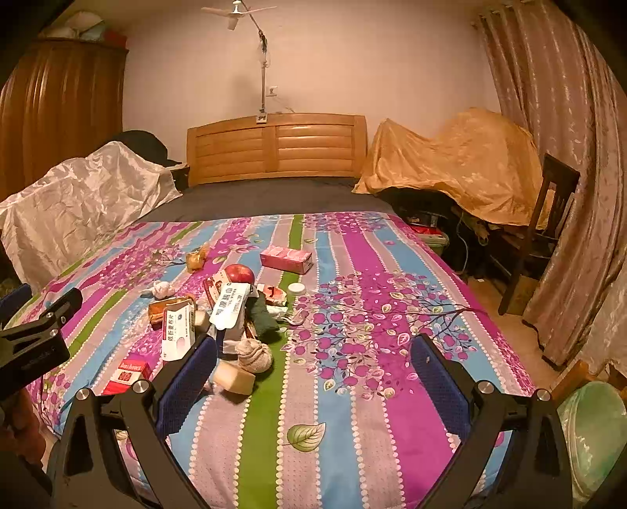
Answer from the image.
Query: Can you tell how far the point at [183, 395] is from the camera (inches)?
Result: Around 3 inches
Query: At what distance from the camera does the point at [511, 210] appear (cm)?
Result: Around 103 centimetres
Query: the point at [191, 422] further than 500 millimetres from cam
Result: No
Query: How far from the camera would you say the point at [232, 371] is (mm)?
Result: Around 283 millimetres
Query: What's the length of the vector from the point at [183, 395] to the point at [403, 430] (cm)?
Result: Around 28 centimetres
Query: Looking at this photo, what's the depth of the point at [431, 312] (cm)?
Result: Around 43 centimetres
